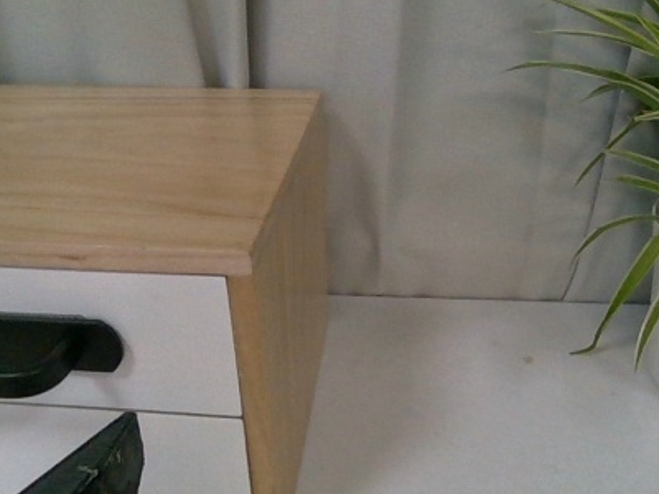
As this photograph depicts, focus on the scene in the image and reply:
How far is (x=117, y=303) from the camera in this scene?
0.291 m

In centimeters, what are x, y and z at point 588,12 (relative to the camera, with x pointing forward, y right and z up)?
(44.7, 17.6, 15.9)

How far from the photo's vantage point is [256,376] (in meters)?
0.302

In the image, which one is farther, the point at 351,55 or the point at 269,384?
the point at 351,55

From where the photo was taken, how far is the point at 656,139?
510 mm

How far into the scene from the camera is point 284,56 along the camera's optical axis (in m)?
0.517

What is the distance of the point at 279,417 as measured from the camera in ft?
1.130

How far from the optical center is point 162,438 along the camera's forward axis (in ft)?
1.081

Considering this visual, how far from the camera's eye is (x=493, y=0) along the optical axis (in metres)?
0.492

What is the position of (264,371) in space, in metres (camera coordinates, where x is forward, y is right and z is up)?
(0.302, -0.030, -0.058)

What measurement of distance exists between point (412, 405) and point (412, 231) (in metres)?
0.165

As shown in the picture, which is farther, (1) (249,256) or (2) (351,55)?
(2) (351,55)

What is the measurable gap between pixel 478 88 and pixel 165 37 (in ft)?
0.803

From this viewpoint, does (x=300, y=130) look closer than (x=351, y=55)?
Yes

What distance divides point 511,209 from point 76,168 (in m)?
0.363

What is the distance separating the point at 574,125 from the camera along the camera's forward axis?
527 millimetres

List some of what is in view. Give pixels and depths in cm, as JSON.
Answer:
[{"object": "drawer", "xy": [173, 340], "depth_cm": 29.7}]

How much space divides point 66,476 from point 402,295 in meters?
0.558
